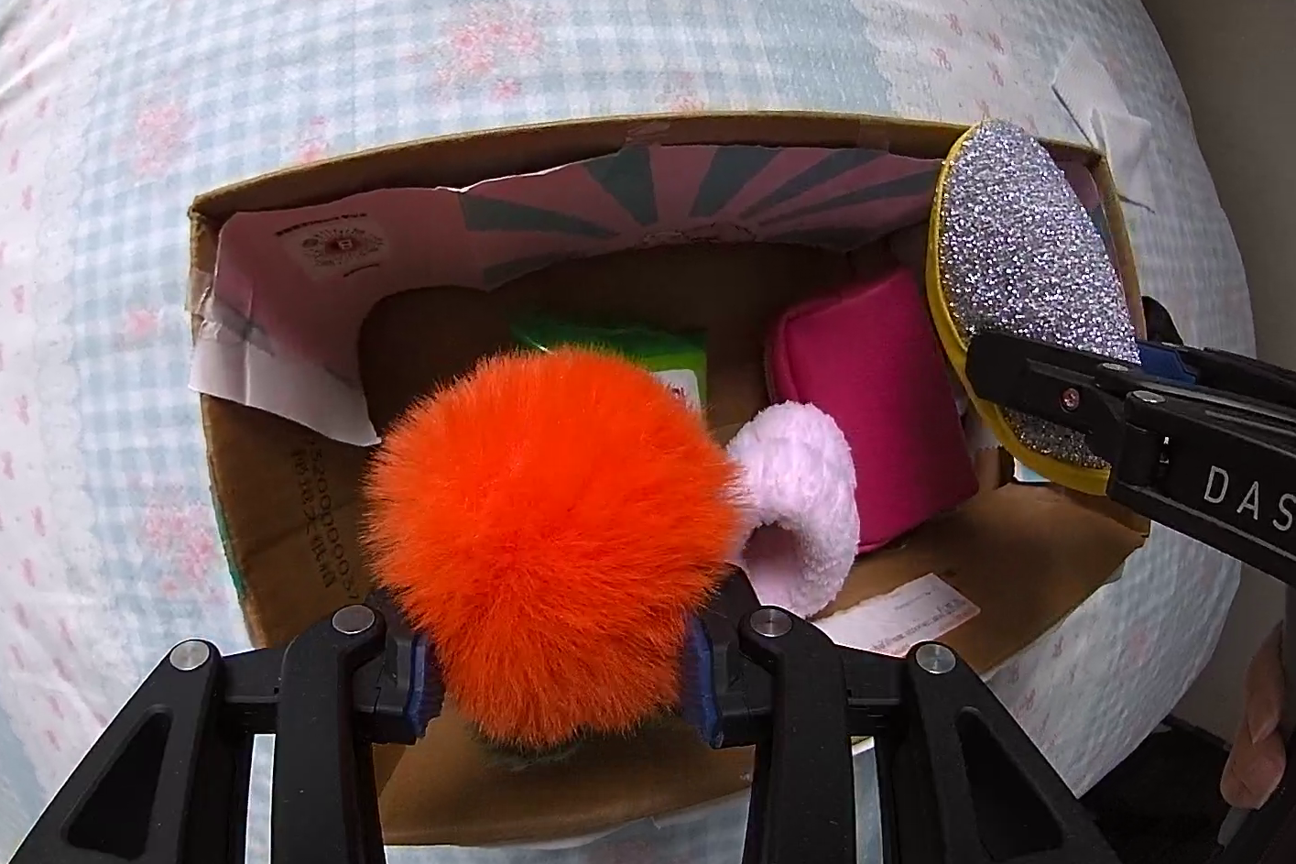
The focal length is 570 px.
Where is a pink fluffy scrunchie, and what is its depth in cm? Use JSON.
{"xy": [798, 479], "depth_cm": 14.9}
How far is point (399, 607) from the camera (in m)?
0.079
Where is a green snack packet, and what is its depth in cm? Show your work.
Pixel: (676, 360)
Endpoints: (540, 315), (706, 375)
Apparent span = sqrt((706 - 540)^2 + (375 - 315)^2) = 177 px
True span: about 6.0 cm
Depth = focal length * true span / apparent span = 570 * 6.0 / 177 = 19.3 cm
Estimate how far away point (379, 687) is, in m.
0.066
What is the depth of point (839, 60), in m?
0.231
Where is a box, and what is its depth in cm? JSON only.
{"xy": [1027, 554], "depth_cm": 16.2}
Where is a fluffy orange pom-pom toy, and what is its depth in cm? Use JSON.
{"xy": [554, 513], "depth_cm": 7.5}
